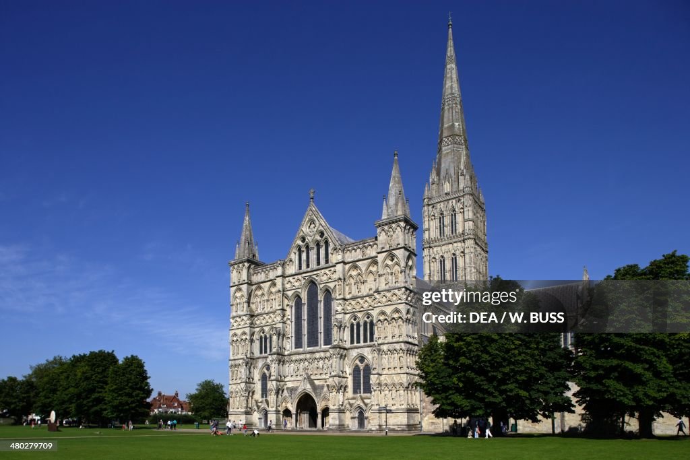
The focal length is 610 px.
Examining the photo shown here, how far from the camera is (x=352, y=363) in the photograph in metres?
59.7

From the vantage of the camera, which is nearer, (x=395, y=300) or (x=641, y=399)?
(x=641, y=399)

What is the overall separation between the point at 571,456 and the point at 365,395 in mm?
33924

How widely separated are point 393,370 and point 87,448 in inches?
1169

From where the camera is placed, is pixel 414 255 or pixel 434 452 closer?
pixel 434 452

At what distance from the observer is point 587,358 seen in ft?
144

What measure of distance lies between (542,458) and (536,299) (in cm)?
2602

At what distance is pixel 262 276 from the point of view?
7012 cm

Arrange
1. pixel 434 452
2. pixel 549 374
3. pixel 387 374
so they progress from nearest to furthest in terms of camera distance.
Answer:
1. pixel 434 452
2. pixel 549 374
3. pixel 387 374

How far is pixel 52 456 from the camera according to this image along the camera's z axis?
2634cm

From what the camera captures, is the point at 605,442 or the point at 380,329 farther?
the point at 380,329

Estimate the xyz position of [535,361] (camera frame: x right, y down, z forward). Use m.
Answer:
(14.05, 9.70, 45.09)

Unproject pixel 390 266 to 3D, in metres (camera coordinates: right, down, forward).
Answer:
(4.43, 3.54, 59.50)

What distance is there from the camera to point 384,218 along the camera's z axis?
61062mm

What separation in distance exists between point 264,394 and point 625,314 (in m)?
39.0

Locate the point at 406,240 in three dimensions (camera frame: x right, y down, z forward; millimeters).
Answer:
(6025, 1054, 59719)

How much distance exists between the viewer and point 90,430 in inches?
2653

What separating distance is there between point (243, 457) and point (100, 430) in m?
51.8

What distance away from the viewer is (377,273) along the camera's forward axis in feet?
198

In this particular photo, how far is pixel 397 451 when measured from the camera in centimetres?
2944

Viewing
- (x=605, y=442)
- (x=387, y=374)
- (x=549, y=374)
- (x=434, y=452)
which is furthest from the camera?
(x=387, y=374)

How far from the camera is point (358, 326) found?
2383 inches

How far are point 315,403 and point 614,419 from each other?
90.7 ft
